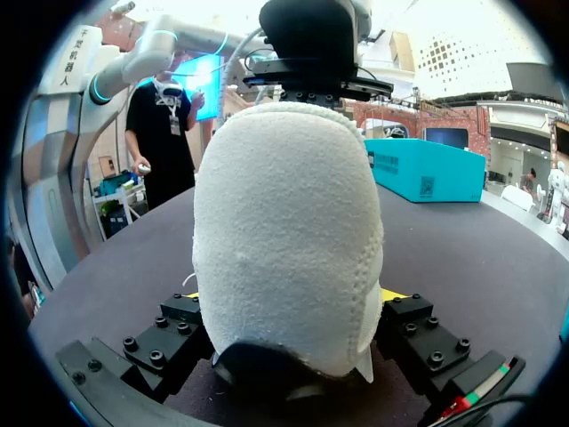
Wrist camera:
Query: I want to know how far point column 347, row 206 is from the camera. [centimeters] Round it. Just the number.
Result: 5
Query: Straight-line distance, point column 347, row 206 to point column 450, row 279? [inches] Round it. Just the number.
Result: 7
